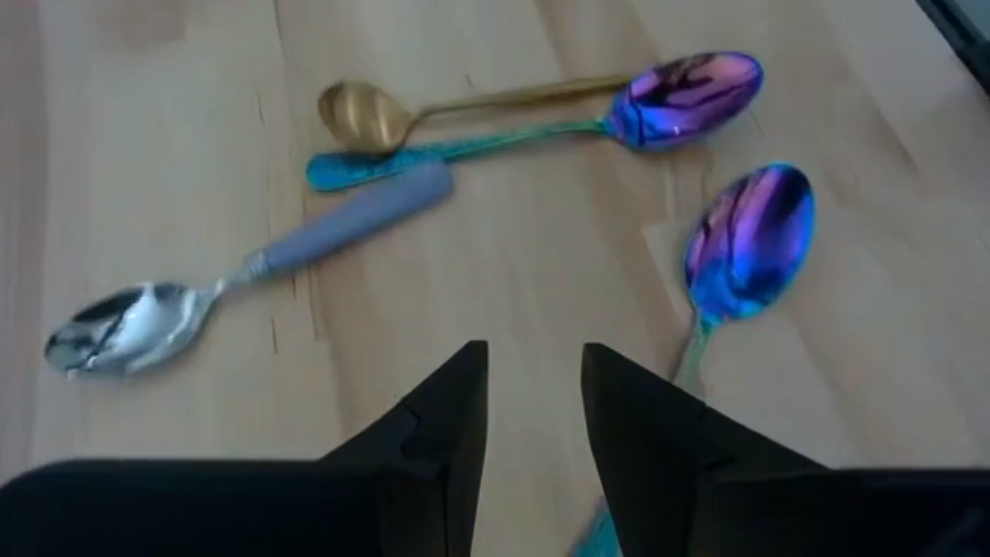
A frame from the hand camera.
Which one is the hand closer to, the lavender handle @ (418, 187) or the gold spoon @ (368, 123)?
the lavender handle

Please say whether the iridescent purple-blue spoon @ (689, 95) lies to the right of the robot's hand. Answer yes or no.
yes

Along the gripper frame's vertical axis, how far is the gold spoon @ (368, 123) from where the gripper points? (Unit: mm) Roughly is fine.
up by 47 millimeters

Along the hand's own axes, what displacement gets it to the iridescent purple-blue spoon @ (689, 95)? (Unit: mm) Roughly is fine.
right by 71 millimeters, up by 58 millimeters, forward by 131 millimeters

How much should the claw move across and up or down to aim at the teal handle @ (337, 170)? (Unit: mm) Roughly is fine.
left by 83 millimeters, up by 26 millimeters

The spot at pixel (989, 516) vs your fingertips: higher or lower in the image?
lower

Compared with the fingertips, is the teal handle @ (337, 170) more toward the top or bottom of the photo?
top

